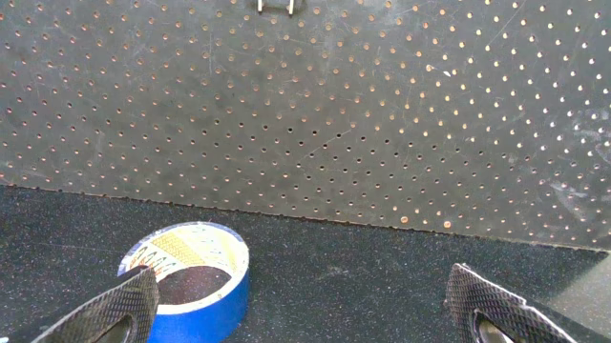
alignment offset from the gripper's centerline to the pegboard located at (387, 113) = 8.2 centimetres right; 2.5 centimetres down
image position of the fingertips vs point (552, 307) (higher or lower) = higher
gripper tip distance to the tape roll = 19.5 centimetres
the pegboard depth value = 32.8 centimetres
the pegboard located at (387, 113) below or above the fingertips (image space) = above
